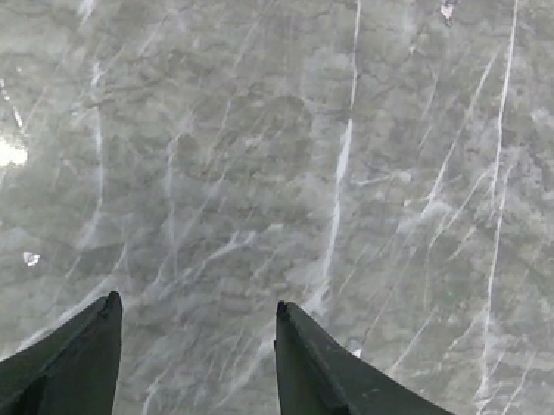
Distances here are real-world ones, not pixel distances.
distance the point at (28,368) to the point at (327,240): 227 millimetres
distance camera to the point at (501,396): 359 millimetres
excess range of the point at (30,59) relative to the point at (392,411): 166 millimetres
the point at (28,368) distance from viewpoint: 91 millimetres
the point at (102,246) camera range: 262 millimetres
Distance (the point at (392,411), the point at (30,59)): 227 millimetres
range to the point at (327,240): 307 millimetres
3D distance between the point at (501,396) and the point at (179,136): 252 millimetres
